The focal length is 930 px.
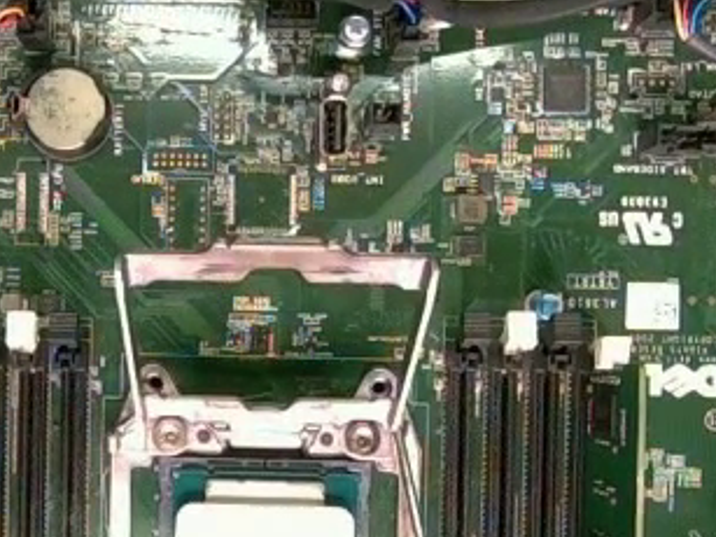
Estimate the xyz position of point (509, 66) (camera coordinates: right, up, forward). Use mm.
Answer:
(36, 49, 240)

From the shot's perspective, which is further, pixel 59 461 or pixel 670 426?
pixel 670 426

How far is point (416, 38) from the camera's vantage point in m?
0.223

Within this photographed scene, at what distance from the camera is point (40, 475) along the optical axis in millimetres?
215

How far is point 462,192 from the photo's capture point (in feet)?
0.773

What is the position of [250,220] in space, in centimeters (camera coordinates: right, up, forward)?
(-2.7, 1.2, 22.8)

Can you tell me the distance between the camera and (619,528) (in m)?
0.208

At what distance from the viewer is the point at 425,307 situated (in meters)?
0.228

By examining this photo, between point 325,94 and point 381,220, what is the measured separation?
0.033m

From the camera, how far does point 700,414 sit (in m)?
0.238

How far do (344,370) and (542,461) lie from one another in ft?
0.173

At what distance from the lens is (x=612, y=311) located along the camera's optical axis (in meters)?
0.238

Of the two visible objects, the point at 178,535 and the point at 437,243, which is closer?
the point at 178,535

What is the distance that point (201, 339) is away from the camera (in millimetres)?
225

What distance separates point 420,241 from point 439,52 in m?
0.047

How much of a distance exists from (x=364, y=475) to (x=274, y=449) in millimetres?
23
